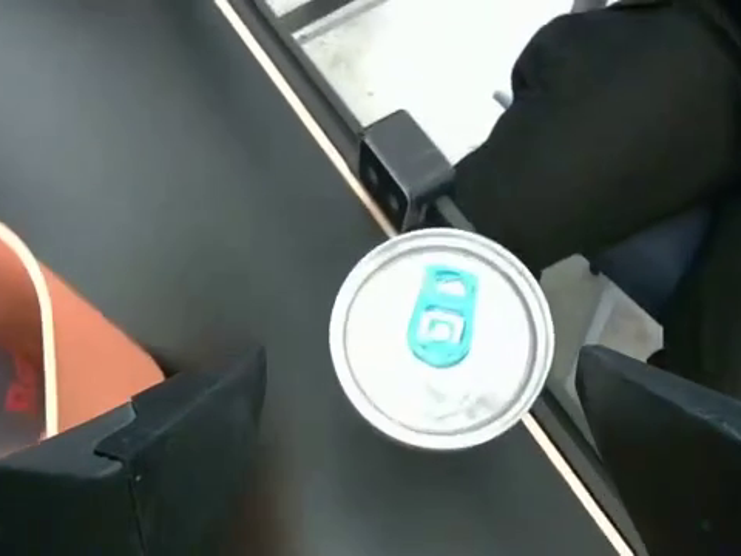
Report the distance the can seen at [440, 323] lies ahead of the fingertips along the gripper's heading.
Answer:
0.7 cm
